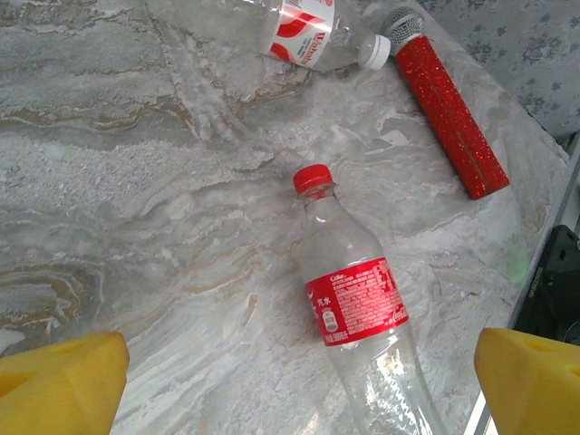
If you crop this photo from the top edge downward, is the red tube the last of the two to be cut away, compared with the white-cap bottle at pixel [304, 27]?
Yes
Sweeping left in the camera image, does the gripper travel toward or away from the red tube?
Away from
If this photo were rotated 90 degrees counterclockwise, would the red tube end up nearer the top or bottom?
Top
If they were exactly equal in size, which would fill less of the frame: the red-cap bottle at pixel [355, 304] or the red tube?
The red tube
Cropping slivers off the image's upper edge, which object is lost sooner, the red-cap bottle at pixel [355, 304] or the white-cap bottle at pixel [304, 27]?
The white-cap bottle
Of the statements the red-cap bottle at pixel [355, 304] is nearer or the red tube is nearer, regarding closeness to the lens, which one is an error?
The red tube is nearer
